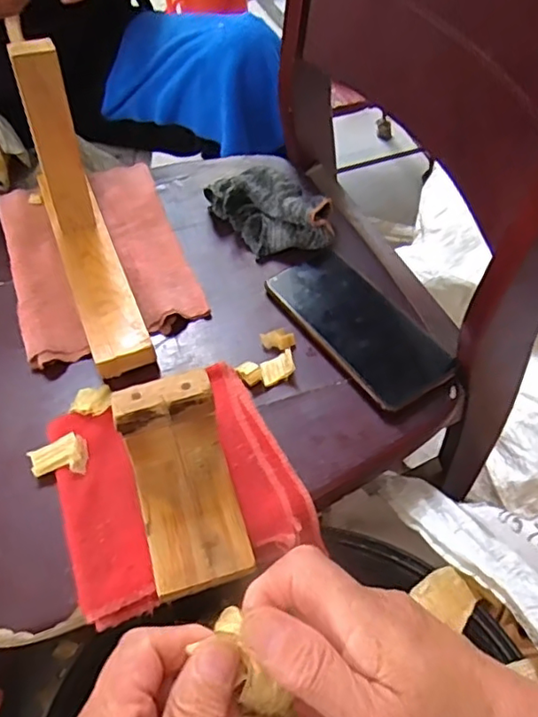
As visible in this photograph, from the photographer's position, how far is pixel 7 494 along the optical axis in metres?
0.412

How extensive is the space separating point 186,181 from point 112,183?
0.075m

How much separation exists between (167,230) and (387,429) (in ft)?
0.945

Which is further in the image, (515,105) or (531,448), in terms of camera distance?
(531,448)

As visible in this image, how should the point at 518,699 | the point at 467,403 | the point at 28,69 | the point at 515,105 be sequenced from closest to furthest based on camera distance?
the point at 518,699 → the point at 515,105 → the point at 28,69 → the point at 467,403

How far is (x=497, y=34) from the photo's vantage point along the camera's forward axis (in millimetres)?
368

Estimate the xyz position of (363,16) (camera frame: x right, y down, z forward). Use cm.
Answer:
(7.5, -27.1, 47.3)

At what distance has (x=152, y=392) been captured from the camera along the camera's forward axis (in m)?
0.358

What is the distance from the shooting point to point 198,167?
24.98 inches

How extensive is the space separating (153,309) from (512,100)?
0.983ft

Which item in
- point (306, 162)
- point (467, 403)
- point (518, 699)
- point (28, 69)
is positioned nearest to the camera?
point (518, 699)

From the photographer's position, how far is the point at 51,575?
15.02 inches

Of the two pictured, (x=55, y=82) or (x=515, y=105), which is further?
(x=55, y=82)

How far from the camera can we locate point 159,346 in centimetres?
48.2

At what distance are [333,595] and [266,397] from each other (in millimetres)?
224

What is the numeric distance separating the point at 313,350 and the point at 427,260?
0.378 metres

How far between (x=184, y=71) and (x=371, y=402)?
50.3cm

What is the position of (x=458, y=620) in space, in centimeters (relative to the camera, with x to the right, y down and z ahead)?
(11.4, 15.8, 35.4)

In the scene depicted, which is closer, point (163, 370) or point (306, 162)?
point (163, 370)

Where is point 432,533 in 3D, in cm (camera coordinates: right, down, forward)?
(11.7, 12.5, 42.0)

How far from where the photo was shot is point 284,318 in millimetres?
504

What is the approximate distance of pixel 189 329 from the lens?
0.497m

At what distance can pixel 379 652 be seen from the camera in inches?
8.89
